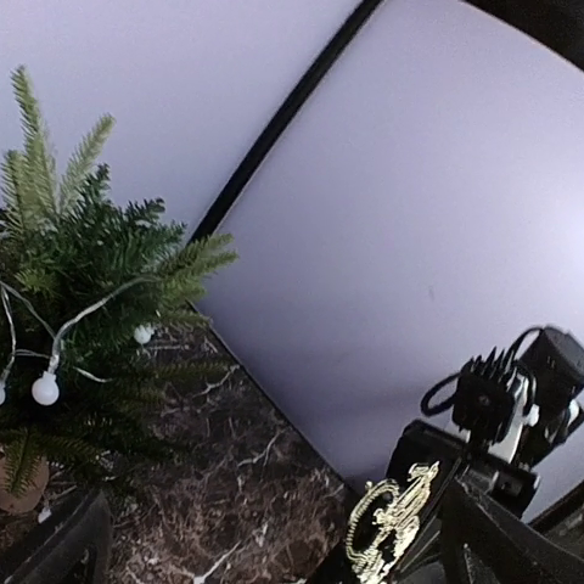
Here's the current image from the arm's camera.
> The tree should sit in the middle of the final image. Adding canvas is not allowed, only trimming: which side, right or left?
right
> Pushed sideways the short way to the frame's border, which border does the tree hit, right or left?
left
